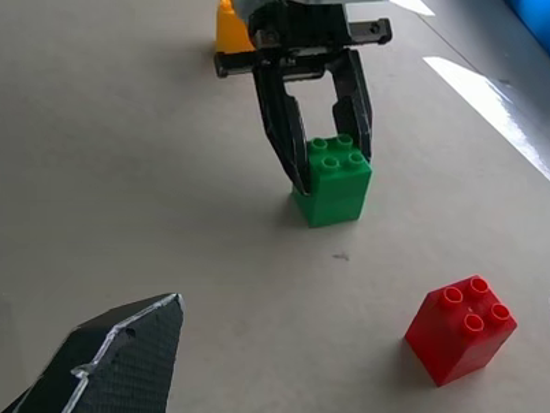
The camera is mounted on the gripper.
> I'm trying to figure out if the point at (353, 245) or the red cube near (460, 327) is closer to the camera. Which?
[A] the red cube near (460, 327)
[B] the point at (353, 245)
[A]
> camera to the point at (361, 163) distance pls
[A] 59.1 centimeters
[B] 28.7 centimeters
[B]
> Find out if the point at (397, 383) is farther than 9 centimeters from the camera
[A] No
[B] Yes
[B]
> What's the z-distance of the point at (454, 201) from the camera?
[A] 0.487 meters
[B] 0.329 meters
[B]
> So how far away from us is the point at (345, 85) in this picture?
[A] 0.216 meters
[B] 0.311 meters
[B]
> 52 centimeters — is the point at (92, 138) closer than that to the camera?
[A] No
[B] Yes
[B]
